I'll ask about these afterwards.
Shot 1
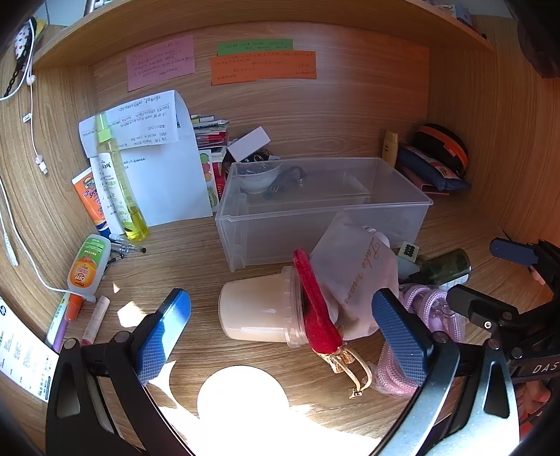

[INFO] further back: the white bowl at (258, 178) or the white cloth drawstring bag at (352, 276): The white bowl
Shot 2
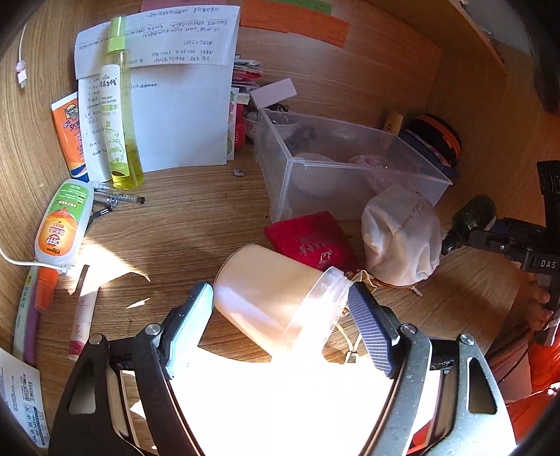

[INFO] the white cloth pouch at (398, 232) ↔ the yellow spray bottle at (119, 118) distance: 29.7 cm
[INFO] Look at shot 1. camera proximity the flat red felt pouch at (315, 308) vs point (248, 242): The flat red felt pouch at (315, 308)
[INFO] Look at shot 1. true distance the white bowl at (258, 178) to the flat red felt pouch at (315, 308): 28.7 cm
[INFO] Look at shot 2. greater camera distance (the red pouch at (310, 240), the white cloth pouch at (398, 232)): The red pouch
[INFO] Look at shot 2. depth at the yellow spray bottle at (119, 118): 16.6 cm
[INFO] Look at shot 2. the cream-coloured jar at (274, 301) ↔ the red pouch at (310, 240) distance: 10.1 cm
